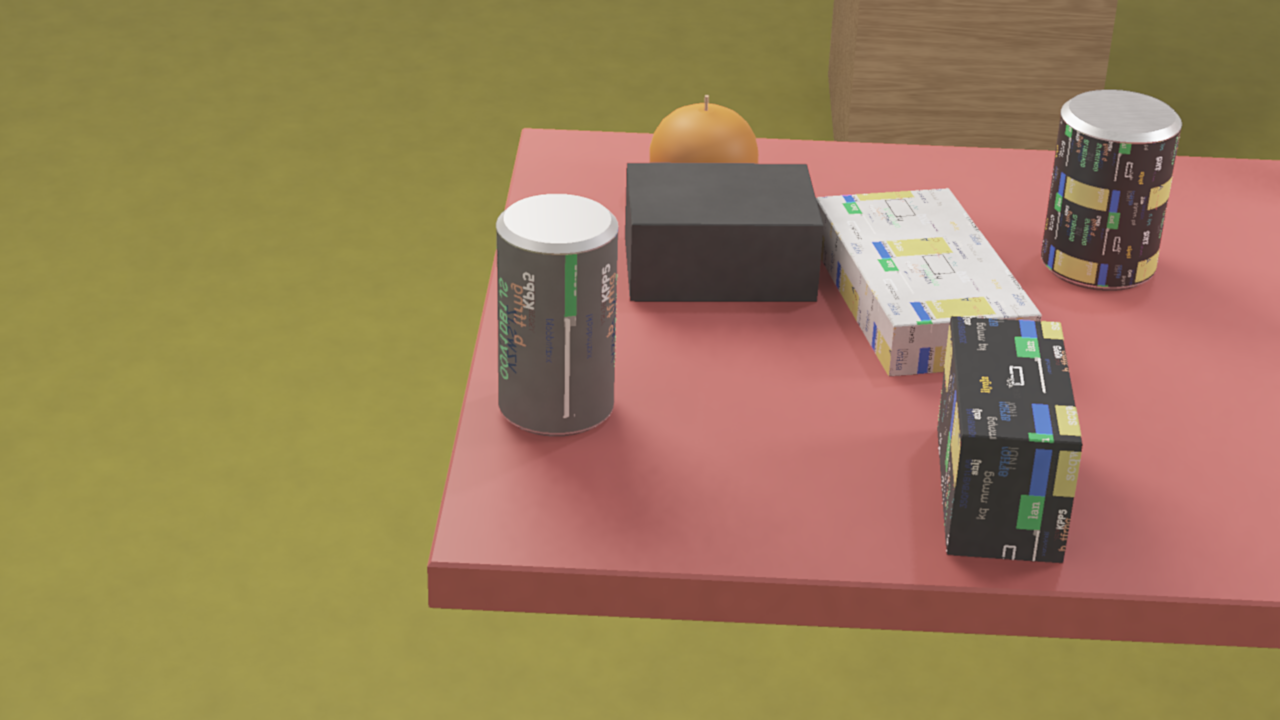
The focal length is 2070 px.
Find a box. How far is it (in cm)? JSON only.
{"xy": [914, 273], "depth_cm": 125.9}
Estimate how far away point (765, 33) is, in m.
3.594
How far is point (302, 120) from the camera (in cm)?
323.3
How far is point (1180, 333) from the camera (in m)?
1.276
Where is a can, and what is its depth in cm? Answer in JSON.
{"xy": [556, 314], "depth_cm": 111.2}
